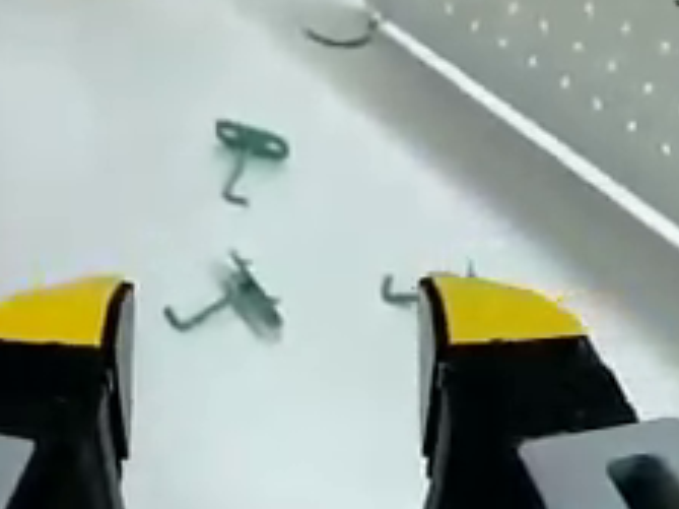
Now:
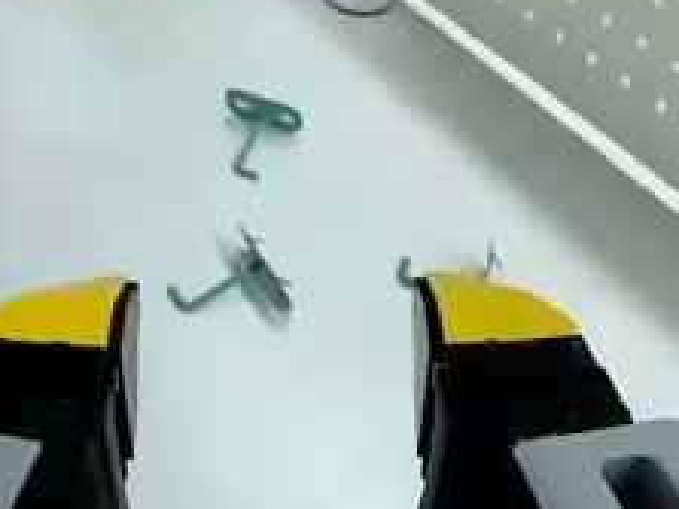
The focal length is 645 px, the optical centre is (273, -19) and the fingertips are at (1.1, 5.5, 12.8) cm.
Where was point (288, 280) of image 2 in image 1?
[278, 298]
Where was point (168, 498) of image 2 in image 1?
[163, 503]
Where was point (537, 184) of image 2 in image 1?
[515, 203]
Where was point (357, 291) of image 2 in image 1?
[347, 308]
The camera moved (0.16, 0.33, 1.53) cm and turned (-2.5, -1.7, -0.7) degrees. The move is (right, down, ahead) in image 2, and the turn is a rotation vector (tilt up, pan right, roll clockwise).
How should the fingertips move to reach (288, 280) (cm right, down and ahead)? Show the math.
Same point in image 1: (278, 298)
Lens distortion: too large to triangulate
Depth by eye ≈ 25.7 cm
Right of the camera ≈ 0.7 cm
Down from the camera ≈ 12.9 cm
From the fingertips = (right, down, depth) - fingertips = (0.7, 12.9, 25.7) - (1.1, 5.5, 12.8) = (-0.4, 7.4, 12.9) cm
Would closing now pinch that exact spot? no
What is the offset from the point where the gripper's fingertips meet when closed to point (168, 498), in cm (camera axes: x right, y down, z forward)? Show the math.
Same point in image 1: (163, 503)
Lens distortion: too large to triangulate
Depth by eye ≈ 16.4 cm
Right of the camera ≈ -3.5 cm
Down from the camera ≈ 17.5 cm
From the fingertips = (right, down, depth) - fingertips = (-3.5, 17.5, 16.4) - (1.1, 5.5, 12.8) = (-4.6, 12.0, 3.6) cm
Would closing now pinch that exact spot? no
